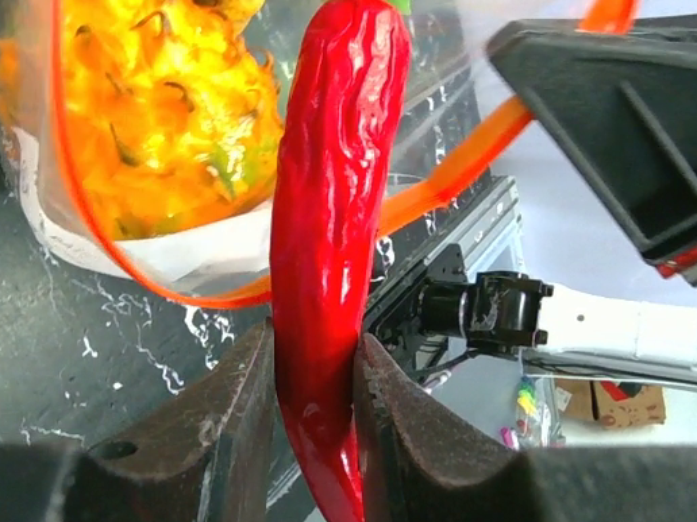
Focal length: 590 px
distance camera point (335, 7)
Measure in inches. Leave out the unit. 4.8
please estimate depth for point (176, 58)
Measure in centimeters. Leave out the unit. 18.7
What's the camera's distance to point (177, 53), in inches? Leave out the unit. 7.4
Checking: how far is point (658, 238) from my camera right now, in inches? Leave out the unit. 7.6
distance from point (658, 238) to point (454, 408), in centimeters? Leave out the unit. 60.4
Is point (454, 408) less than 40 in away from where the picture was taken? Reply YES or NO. YES
